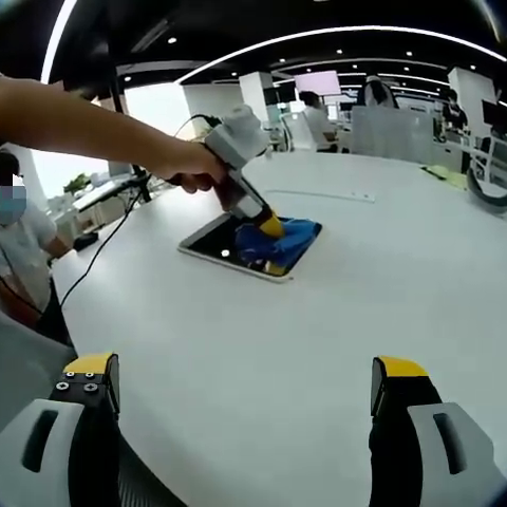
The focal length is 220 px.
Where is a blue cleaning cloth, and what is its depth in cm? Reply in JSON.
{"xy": [256, 247], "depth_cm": 33.2}
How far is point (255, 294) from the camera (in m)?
0.273
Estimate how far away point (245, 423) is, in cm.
14.4
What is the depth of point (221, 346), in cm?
21.7
